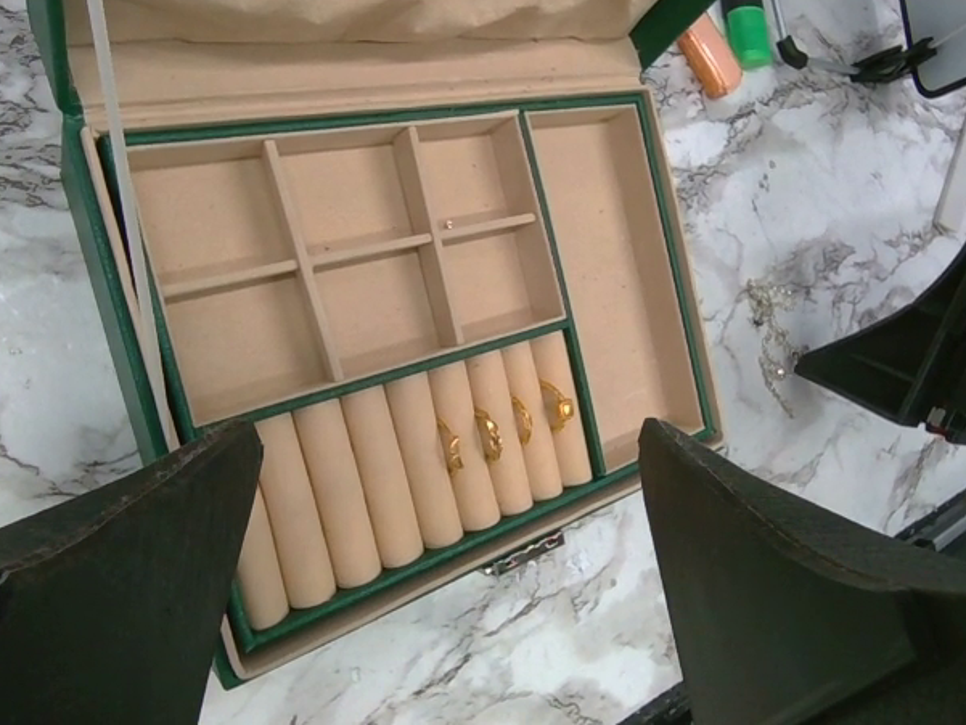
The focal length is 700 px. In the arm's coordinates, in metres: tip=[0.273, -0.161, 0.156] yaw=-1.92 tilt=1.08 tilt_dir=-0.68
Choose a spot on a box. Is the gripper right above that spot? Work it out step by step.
Box: pixel (386, 249)
Going straight down, the gripper lands at: (316, 434)
Error right in the picture ≈ 0.024 m
Error up in the picture ≈ 0.063 m
Picture right, in the arm's axes = (cos(yaw), sin(yaw)) = (cos(-1.92), sin(-1.92)) = (-0.342, -0.940)
Picture up, in the arm's axes = (-sin(yaw), cos(yaw)) = (0.940, -0.342)
Move = error right × picture right + error up × picture up = 0.024 × (-0.342, -0.940) + 0.063 × (0.940, -0.342) = (0.051, -0.044) m
Target = tip + move = (0.273, -0.161) + (0.051, -0.044) = (0.324, -0.205) m
Distance to move = √(0.051² + (-0.044)²) = 0.067 m
Lined up (within 0.02 m)? 0.067 ≥ 0.02, so no
